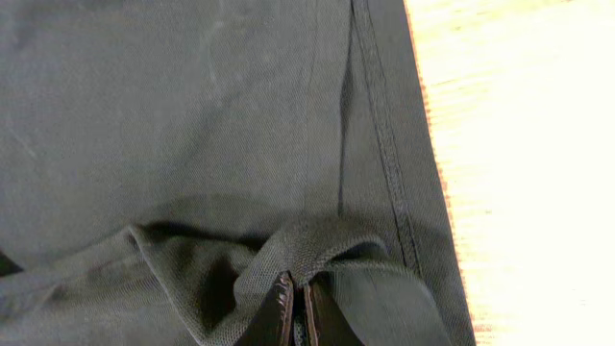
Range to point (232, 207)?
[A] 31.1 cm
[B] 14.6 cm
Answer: [B]
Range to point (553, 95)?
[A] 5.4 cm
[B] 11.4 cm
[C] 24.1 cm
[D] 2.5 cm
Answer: [B]
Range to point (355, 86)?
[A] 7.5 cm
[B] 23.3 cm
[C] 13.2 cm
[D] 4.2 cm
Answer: [C]
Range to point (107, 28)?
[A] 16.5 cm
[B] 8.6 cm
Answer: [A]
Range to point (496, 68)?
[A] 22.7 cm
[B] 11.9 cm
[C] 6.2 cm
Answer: [B]
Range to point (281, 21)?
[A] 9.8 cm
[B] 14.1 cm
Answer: [B]
